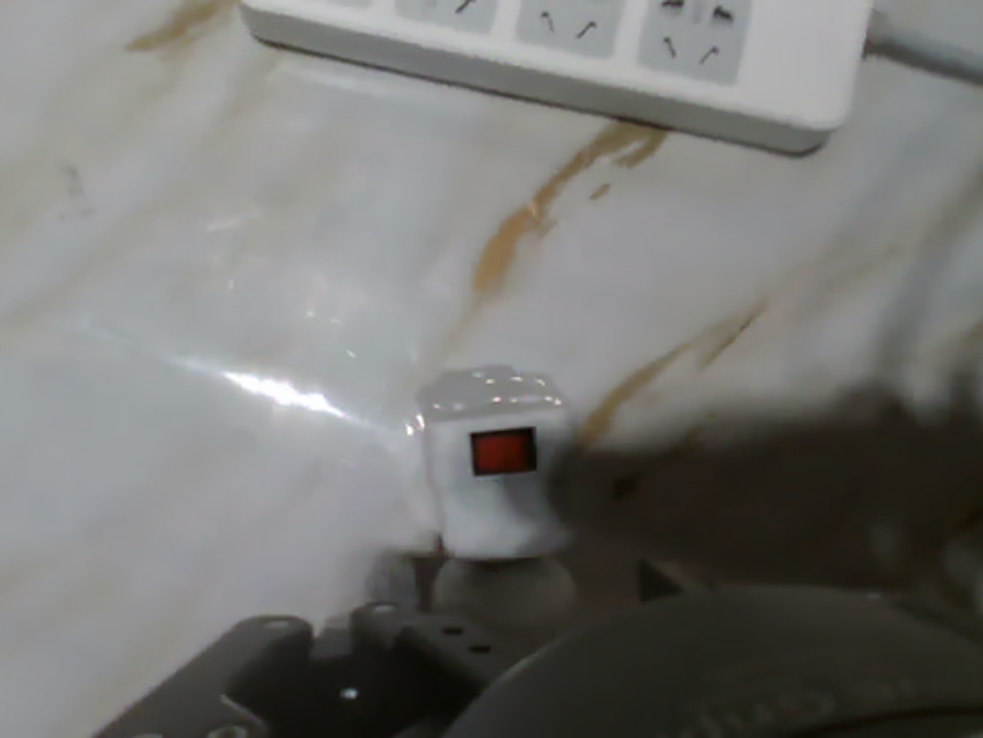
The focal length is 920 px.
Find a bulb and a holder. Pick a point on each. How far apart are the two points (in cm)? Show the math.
Bulb: at (506, 591), depth ~ 28.5 cm
Holder: at (496, 482), depth ~ 26.5 cm
Offset in the image plane ~ 3.6 cm
Depth offset = 28.5 - 26.5 = 2.0 cm
Straight-line distance = sqrt(offset in the image plane**2 + depth offset**2) = sqrt(3.6**2 + 2.0**2) = 4.1 cm
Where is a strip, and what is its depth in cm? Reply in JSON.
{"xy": [582, 50], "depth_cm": 31.4}
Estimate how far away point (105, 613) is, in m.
0.334
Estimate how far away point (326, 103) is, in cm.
34.7
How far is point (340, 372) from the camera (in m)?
0.339
